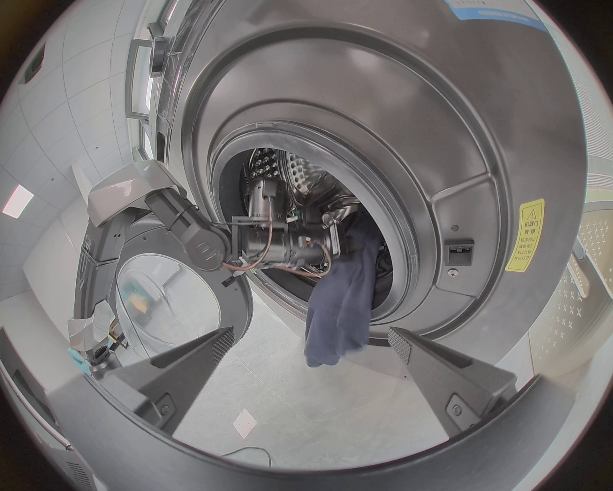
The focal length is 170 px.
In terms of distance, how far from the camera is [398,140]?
0.262 ft

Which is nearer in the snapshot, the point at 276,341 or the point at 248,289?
the point at 248,289

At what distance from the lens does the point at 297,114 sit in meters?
0.101

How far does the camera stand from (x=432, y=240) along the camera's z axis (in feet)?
0.348

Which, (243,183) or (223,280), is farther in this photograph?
(223,280)

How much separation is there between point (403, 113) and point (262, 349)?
86.4cm

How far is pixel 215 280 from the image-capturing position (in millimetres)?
343

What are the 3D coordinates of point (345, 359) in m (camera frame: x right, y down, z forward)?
(0.130, 0.383, 0.483)

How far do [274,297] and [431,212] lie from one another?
403 mm

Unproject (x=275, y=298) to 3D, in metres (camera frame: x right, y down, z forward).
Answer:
(-0.084, 0.140, 0.424)

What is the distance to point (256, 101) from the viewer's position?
106 millimetres

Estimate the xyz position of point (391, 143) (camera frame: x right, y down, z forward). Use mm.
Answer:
(51, -61, 83)

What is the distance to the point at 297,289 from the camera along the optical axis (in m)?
0.359

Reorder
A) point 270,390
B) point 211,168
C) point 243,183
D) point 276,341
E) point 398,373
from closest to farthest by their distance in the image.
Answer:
point 211,168 < point 243,183 < point 398,373 < point 270,390 < point 276,341

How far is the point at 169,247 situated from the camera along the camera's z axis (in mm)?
292

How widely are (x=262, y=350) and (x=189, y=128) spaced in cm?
81.7

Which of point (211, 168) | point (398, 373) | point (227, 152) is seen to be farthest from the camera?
point (398, 373)

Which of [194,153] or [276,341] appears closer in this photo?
[194,153]

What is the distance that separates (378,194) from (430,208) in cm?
3.8

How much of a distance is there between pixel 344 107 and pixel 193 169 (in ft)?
0.860

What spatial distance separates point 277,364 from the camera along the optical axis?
0.582 m

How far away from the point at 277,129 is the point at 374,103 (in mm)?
75

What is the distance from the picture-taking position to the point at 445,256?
0.106 m
